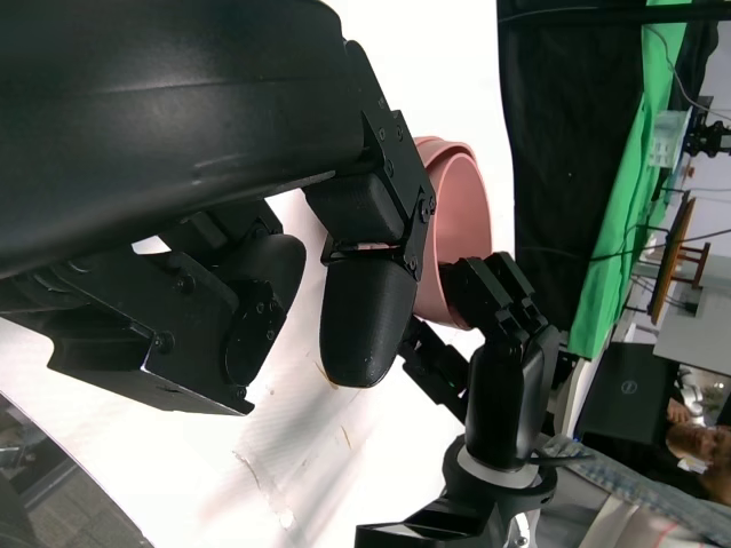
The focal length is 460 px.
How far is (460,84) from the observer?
0.453 metres

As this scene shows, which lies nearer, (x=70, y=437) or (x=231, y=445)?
(x=70, y=437)

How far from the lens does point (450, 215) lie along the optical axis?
1.128 ft

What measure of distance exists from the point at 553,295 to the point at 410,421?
2.184 feet

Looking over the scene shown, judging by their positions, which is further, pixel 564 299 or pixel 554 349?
pixel 564 299

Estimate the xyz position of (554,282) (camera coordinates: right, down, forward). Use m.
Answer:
(0.441, 0.019, 1.052)

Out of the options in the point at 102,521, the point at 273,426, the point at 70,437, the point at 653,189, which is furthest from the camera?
the point at 653,189

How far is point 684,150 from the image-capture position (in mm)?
1152

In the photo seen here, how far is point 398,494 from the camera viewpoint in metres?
0.579

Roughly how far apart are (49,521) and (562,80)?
1.236m

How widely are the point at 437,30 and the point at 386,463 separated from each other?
0.458 m

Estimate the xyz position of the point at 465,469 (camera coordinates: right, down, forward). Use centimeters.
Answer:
(6.2, 12.2, 28.0)

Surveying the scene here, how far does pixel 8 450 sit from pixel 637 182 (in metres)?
1.215

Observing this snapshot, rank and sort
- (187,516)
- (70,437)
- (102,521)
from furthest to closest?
(102,521) → (187,516) → (70,437)

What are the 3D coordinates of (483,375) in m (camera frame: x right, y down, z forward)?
(0.065, 0.057, 0.250)

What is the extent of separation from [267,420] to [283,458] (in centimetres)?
4.8

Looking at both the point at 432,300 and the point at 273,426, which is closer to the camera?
the point at 432,300

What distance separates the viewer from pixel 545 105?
32.71 inches

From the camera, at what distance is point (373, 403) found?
0.466m

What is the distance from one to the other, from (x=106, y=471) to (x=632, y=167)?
0.930 metres

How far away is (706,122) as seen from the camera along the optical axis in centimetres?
112.2

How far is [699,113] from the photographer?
1089mm

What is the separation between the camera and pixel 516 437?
24.9 cm
